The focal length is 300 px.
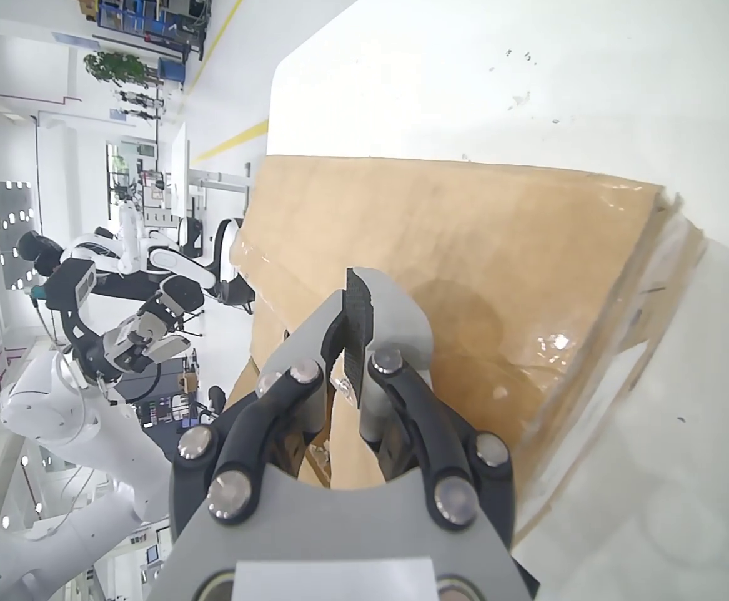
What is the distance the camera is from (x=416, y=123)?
13.31 inches

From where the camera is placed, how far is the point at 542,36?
0.733 feet

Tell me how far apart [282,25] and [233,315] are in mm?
2516

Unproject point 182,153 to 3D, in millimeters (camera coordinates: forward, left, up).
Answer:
(1776, 1142, 912)

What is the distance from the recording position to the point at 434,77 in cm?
31.2

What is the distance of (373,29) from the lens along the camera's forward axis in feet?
1.250

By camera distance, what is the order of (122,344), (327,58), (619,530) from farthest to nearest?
(327,58) → (122,344) → (619,530)

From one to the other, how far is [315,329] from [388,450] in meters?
0.045

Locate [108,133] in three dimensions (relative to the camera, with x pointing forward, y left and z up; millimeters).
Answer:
(5164, 4835, 3147)

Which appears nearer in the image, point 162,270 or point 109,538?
point 109,538

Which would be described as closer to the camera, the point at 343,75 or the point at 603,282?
the point at 603,282

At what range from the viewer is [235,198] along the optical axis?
2899 mm

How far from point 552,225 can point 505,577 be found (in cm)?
9.6

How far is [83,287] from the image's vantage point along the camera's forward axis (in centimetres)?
31.4

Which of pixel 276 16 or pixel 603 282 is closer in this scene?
pixel 603 282

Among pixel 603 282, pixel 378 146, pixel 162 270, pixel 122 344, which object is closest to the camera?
pixel 603 282

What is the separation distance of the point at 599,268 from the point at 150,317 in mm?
452

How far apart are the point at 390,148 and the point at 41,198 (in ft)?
24.282

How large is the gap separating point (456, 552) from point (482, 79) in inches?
13.46

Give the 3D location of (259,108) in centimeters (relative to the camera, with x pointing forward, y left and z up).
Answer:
(239.4, 88.0, 159.0)

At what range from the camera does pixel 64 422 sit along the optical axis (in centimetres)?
34.1

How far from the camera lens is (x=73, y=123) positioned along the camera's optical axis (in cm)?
480.4

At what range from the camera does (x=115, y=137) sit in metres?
5.227
